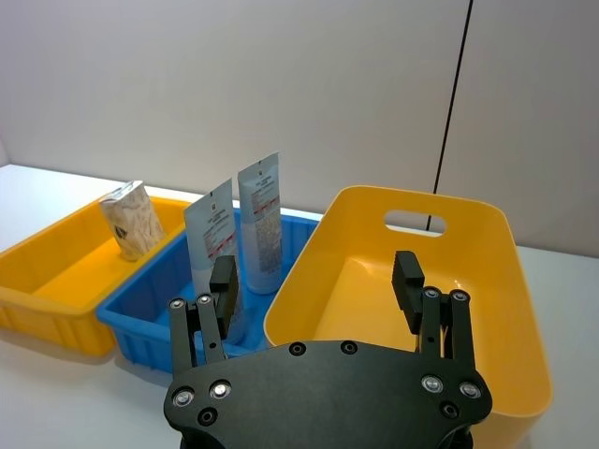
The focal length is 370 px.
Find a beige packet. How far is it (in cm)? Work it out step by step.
Location: (131, 220)
Edge pixels: (111, 230), (155, 210)
Apparent span = sqrt((155 - 111)^2 + (230 - 210)^2) = 48 px
True span ≈ 6.2 cm
Distance from the camera = focal length * true span / apparent span = 370 * 6.2 / 48 = 47.8 cm
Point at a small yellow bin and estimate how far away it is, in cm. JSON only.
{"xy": [47, 280], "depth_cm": 49.0}
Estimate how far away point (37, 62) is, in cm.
70.7
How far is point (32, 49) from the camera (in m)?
0.696
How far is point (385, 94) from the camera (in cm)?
55.2
